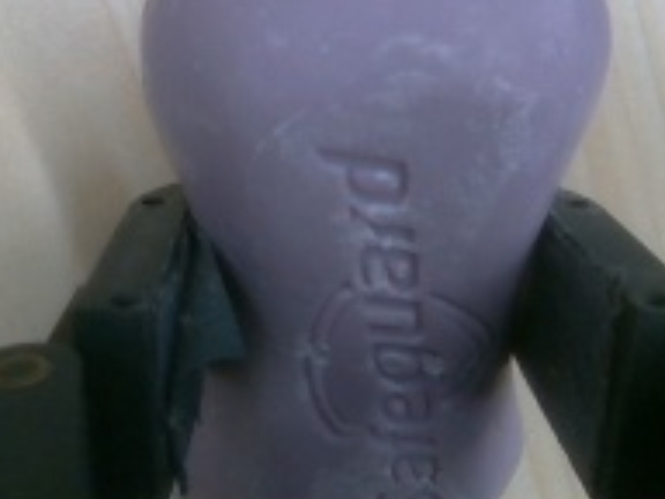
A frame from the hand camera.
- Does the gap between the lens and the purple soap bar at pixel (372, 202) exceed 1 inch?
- Yes
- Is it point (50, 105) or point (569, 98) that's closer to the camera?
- Point (569, 98)
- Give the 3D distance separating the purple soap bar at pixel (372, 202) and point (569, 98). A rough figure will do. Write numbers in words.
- One inch
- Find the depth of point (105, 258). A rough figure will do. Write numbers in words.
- Three inches
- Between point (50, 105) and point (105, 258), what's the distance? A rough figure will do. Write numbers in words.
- Two inches
